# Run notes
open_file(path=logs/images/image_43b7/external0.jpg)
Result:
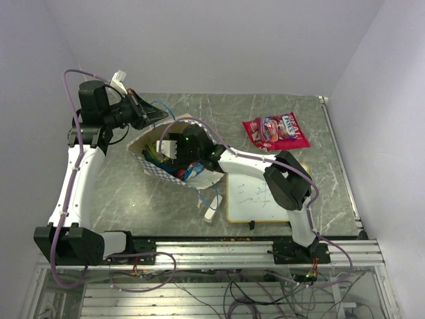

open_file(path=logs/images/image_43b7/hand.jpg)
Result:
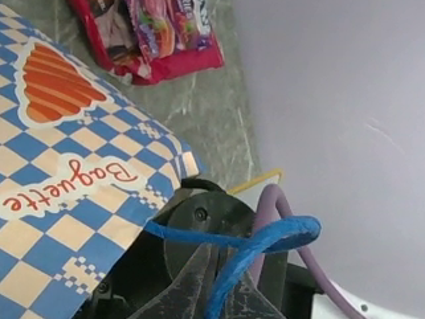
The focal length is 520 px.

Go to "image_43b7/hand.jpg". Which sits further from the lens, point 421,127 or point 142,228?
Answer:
Point 421,127
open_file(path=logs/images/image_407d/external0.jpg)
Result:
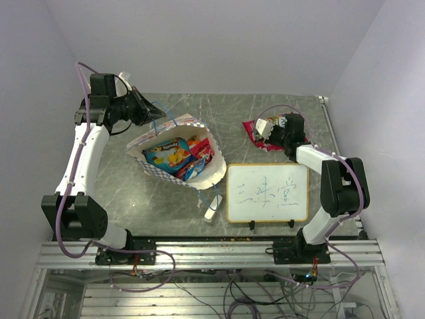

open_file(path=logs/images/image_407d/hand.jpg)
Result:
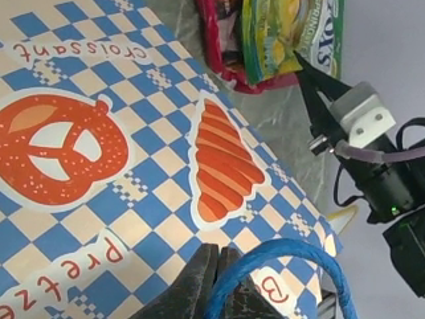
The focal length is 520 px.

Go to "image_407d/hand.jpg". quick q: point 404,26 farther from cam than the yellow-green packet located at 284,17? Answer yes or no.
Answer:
Yes
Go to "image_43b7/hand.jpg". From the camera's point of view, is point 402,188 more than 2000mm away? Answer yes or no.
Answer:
No
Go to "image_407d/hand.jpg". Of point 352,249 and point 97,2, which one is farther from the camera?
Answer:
Point 352,249
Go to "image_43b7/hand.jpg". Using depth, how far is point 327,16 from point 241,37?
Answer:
166mm
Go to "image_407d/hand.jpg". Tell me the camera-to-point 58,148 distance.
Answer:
198mm
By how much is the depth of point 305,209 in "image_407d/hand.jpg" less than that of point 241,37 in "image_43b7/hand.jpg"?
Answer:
702mm
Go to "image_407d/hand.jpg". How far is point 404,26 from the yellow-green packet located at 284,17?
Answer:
377mm
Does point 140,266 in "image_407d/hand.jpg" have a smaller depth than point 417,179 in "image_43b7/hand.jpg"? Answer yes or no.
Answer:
Yes
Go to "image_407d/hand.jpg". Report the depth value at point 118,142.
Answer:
211mm
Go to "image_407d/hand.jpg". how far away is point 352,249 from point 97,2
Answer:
778mm
